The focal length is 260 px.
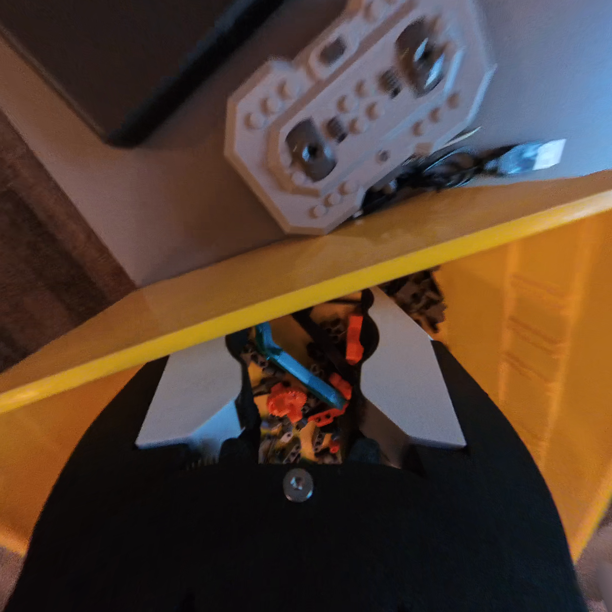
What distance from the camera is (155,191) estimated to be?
0.430ft

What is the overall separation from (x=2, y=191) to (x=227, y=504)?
43.15 inches

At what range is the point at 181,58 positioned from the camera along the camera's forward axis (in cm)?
9.4

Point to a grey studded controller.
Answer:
(358, 122)

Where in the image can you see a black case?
(132,50)

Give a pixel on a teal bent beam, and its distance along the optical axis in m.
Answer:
(297, 367), 0.170 m

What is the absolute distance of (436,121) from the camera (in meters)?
0.103

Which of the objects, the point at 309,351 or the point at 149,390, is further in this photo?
the point at 309,351

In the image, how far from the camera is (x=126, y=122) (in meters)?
0.101

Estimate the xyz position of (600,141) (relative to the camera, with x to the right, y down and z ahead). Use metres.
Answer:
(0.168, -0.094, 0.147)

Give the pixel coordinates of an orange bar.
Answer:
(354, 337)

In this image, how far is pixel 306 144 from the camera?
9.6cm

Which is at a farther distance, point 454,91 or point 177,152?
point 177,152

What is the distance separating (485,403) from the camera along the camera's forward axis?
0.069 m

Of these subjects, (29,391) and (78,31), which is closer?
(29,391)

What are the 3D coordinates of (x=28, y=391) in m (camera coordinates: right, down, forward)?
(-0.061, 0.019, 0.056)

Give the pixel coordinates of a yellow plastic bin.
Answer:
[297,265]

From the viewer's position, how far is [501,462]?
0.187 feet

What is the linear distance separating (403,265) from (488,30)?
0.149 meters

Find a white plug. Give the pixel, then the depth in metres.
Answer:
(529, 156), 0.138 metres

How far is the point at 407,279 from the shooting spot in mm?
165

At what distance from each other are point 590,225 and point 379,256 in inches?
3.18

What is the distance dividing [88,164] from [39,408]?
109 mm
